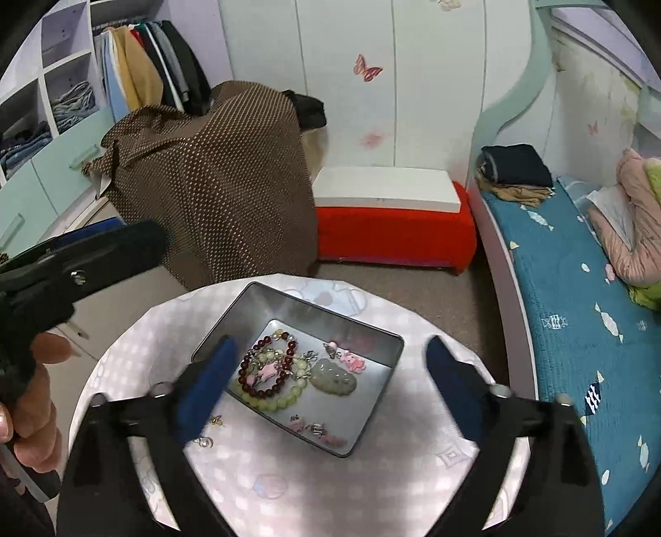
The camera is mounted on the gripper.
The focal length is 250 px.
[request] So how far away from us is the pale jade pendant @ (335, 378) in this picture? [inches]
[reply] 8.5 inches
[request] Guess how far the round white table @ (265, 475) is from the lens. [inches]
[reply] 6.3 inches
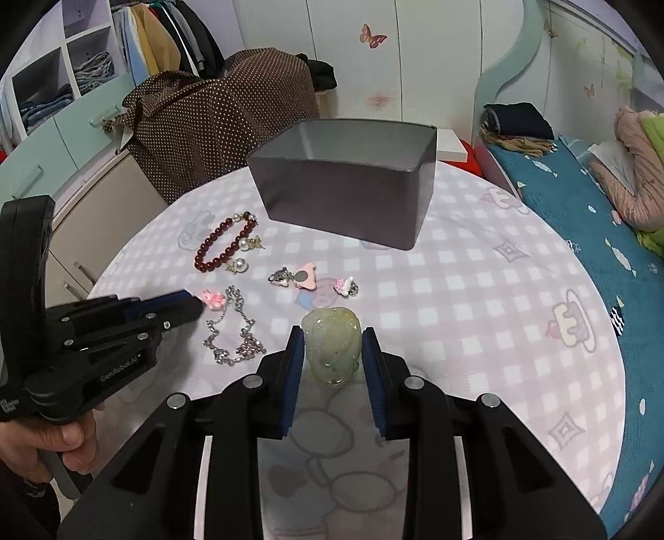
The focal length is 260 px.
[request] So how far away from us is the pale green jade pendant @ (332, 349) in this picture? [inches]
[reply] 4.7 inches
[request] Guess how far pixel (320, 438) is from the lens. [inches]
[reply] 4.5 inches
